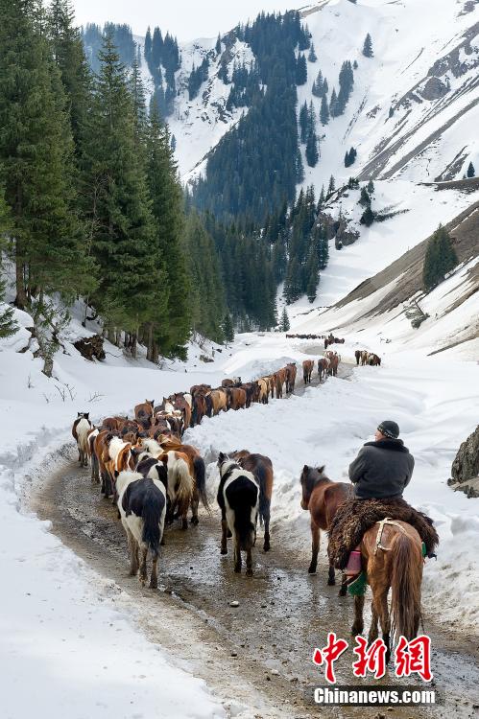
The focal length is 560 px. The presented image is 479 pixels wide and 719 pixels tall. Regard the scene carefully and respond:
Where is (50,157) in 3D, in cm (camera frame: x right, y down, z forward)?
(-915, -978, 2728)

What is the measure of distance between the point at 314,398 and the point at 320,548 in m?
15.2

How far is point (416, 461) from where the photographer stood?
14.4m

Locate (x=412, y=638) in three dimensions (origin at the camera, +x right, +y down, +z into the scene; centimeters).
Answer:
(168, 272, 548)

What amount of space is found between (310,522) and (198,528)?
234cm

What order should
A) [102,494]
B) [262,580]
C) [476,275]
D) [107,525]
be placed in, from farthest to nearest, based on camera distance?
1. [476,275]
2. [102,494]
3. [107,525]
4. [262,580]

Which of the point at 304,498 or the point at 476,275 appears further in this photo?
the point at 476,275

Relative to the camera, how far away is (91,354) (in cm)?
3192

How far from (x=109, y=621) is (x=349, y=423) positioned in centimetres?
1457

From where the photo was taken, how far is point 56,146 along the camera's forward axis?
27.5 m

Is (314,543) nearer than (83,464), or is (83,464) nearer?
(314,543)

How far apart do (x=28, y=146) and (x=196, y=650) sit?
1015 inches

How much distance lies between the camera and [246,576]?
8.42 m

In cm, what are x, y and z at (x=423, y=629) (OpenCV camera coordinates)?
(200, 293, 610)

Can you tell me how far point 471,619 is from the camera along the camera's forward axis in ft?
22.0

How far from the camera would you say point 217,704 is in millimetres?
4531

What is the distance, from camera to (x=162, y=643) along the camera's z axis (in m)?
5.89

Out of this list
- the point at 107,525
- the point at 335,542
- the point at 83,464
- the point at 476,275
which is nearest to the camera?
the point at 335,542

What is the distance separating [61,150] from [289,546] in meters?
25.6

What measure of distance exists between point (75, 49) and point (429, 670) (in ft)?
153

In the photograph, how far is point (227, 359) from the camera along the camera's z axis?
56.4 meters

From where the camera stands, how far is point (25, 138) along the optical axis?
26500 millimetres

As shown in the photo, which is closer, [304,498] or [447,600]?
[447,600]
